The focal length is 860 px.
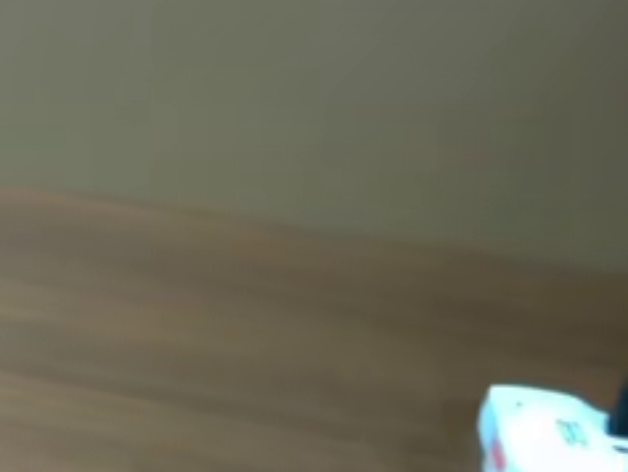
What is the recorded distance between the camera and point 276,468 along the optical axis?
393 millimetres

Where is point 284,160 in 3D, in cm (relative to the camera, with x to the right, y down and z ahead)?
(-2.3, -5.4, 62.1)

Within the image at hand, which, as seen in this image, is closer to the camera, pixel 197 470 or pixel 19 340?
pixel 197 470

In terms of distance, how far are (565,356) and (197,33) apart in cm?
30.7

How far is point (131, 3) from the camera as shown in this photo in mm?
568

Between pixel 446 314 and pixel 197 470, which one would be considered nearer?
pixel 197 470

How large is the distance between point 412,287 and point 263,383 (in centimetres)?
16.0

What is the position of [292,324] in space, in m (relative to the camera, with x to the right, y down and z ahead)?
(-0.014, 0.052, 0.509)

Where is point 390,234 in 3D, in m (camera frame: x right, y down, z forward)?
(0.052, -0.001, 0.649)

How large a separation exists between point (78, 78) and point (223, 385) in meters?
0.266

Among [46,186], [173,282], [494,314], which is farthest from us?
[46,186]

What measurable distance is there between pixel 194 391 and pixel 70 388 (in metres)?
0.063

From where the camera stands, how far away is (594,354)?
1.791 ft

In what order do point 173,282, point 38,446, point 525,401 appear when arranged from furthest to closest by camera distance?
point 173,282 → point 525,401 → point 38,446

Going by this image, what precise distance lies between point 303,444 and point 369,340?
4.33 inches

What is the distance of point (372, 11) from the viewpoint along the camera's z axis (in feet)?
1.903

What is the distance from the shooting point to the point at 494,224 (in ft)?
2.129

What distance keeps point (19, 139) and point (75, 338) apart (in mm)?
215

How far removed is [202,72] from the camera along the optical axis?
1.940 feet

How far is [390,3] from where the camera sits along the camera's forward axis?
0.578m

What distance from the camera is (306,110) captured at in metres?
0.606

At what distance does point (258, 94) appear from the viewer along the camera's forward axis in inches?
23.61
